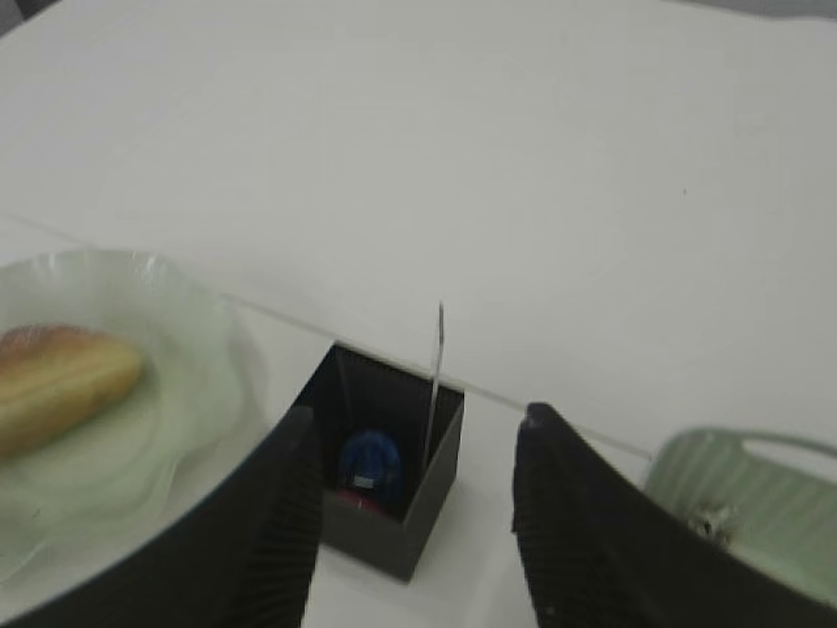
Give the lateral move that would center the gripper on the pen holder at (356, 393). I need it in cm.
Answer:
For the pen holder: 2.9 centimeters to the left.
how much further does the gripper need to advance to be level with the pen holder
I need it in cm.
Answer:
About 19.7 centimeters, forward only.
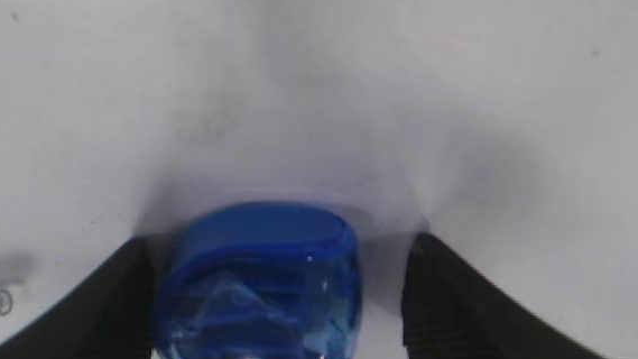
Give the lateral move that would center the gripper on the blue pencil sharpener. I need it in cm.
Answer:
For the blue pencil sharpener: 0.4 centimeters to the left.
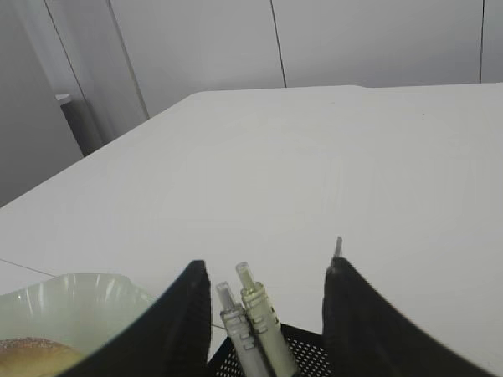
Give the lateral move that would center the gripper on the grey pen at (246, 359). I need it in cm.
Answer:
For the grey pen at (246, 359): 0.8 centimeters to the left.
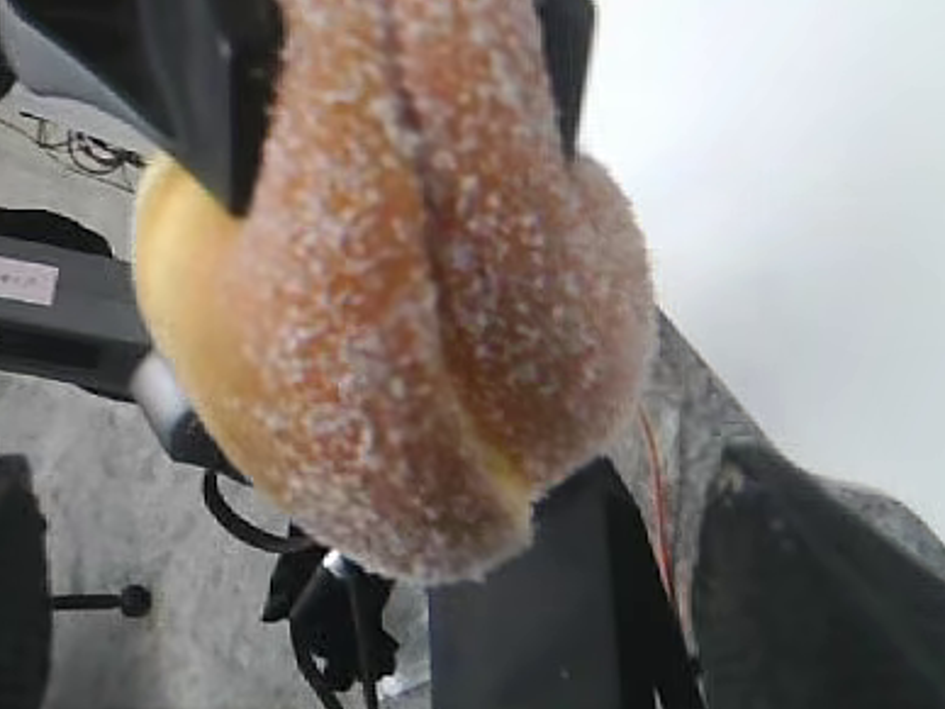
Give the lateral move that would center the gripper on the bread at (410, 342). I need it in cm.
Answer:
For the bread: 0.4 centimeters to the right.
